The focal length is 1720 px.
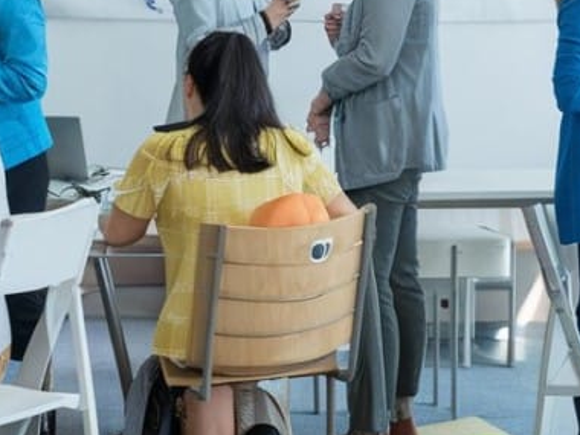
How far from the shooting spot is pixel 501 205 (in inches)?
178

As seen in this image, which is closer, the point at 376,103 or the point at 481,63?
the point at 376,103

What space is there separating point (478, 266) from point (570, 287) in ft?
4.38

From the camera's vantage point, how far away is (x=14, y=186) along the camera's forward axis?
13.8ft

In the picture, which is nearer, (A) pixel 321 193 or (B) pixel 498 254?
(A) pixel 321 193

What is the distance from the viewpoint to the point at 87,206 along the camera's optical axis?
10.8 ft

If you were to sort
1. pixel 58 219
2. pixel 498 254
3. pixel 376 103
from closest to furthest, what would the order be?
pixel 58 219
pixel 376 103
pixel 498 254

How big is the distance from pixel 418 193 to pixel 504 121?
1.79 m

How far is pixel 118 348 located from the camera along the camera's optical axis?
411 cm

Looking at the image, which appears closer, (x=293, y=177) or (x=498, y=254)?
(x=293, y=177)

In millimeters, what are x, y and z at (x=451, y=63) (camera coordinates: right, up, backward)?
(582, 558, -6217)

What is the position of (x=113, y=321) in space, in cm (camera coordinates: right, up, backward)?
(-41, -24, -407)

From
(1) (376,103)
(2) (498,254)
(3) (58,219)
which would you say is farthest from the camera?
(2) (498,254)

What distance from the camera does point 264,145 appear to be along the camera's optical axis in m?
3.55

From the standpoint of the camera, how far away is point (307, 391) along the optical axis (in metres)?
5.20

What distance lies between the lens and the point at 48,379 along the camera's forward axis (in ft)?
14.4

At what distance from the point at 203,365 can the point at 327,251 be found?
1.08ft

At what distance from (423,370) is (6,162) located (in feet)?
5.87

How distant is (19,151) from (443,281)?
5.82ft

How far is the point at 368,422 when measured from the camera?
428 cm

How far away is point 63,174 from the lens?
502cm

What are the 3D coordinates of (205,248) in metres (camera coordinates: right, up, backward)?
(-0.16, -0.06, -3.30)

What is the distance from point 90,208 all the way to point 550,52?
129 inches
